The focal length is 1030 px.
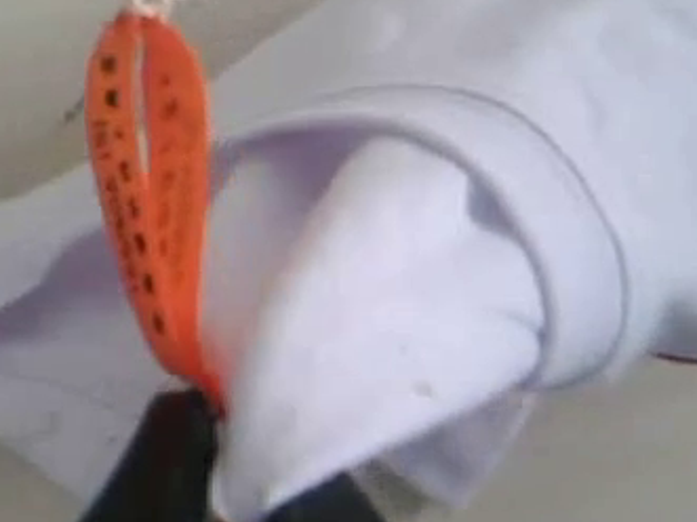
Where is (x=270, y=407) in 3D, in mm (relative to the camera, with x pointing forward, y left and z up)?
(110, 8, -15)

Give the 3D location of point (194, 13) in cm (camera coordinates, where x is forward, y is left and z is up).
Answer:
(35.3, 5.3, 8.6)

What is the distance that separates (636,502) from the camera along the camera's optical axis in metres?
0.395

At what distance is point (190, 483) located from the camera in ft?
0.308

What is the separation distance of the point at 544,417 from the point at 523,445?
0.040 ft

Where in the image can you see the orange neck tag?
(150,186)

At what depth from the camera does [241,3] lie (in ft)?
1.164

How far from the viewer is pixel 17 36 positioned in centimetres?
34.0

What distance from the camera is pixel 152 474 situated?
0.095 meters

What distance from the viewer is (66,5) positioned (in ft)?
1.126

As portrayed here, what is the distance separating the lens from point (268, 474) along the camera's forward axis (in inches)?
3.79

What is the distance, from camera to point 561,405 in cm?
38.8
